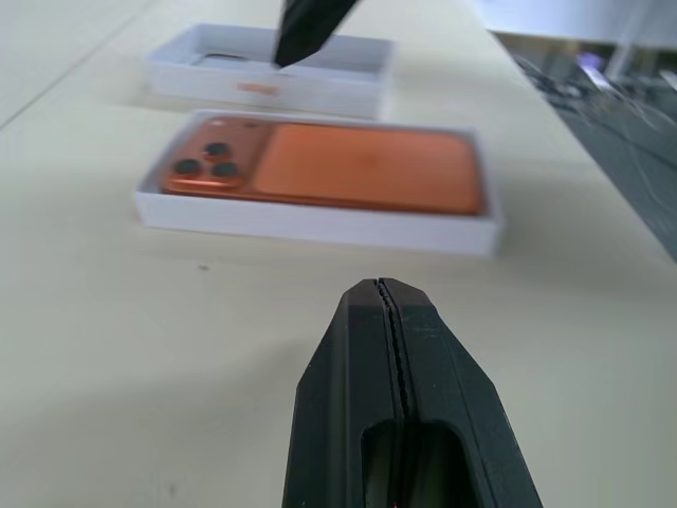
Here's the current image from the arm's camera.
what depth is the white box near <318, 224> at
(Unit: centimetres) The white box near <318, 224> lies at roughly 18.9 cm from the camera.
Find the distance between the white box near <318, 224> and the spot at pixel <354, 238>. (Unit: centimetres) The estimated distance from the spot at pixel <354, 238> to the white box near <318, 224> is 1.7 cm.
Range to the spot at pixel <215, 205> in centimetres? The camera sees the spot at pixel <215, 205> at a depth of 19.0 cm.
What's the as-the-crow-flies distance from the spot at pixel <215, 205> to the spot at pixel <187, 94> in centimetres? The spot at pixel <187, 94> lies at a distance from the spot at pixel <215, 205> of about 13.9 cm.
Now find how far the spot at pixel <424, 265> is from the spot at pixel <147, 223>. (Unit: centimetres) The 3D distance between the spot at pixel <147, 223> and the spot at pixel <424, 265> comes to 12.7 cm.
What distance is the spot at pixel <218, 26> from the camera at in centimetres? The depth at the spot at pixel <218, 26> is 33.2 cm.
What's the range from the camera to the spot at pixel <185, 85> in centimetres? From where the picture was taken, the spot at pixel <185, 85> is about 28.4 cm away.
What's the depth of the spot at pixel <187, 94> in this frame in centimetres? The z-distance from the camera to the spot at pixel <187, 94> is 28.5 cm.
